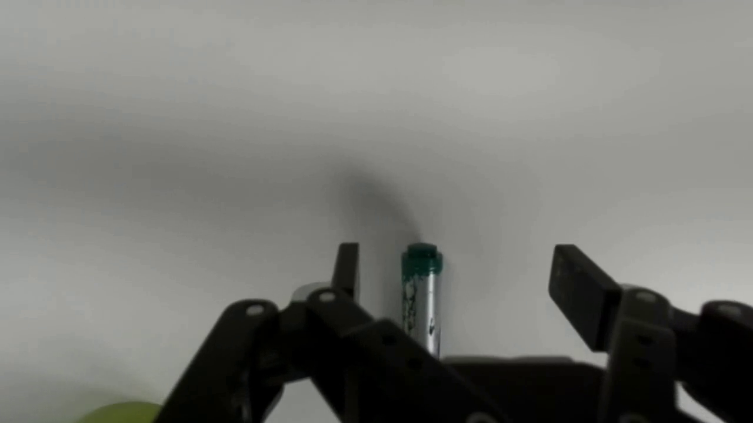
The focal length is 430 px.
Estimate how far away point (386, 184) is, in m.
0.207
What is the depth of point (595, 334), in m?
0.134
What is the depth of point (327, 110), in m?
0.200
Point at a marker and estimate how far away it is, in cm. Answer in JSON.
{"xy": [422, 257], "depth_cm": 20.0}
